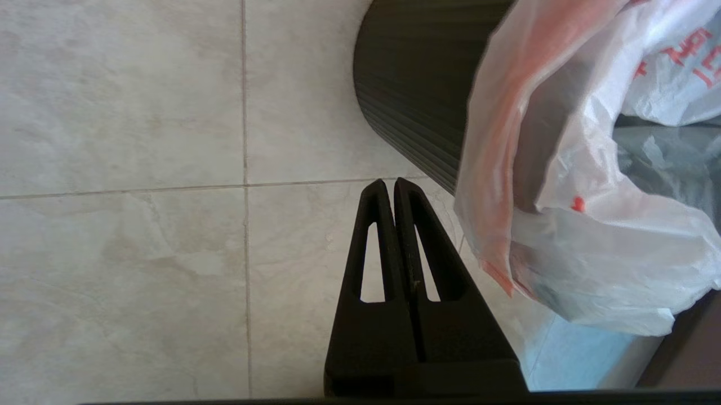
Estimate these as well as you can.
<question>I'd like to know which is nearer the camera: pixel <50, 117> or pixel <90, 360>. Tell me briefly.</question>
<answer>Pixel <50, 117>, by the look of it.</answer>
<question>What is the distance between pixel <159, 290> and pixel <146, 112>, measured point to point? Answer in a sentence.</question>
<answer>The distance is about 189 mm.</answer>
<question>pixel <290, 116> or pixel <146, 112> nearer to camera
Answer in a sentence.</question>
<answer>Pixel <146, 112> is nearer.</answer>
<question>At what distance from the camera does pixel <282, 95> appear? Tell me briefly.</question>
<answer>Around 360 mm.</answer>
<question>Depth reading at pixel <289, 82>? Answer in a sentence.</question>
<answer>I'd estimate 358 mm.</answer>
